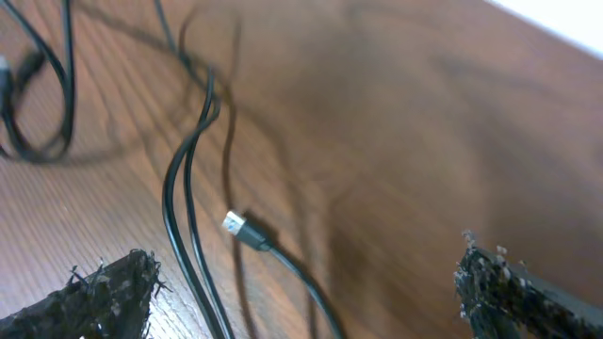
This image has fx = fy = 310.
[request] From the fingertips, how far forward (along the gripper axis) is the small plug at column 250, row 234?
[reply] 96mm
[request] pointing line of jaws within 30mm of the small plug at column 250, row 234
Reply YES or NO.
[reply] NO
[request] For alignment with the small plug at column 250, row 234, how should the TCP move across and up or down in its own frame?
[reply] left by 33mm, down by 55mm
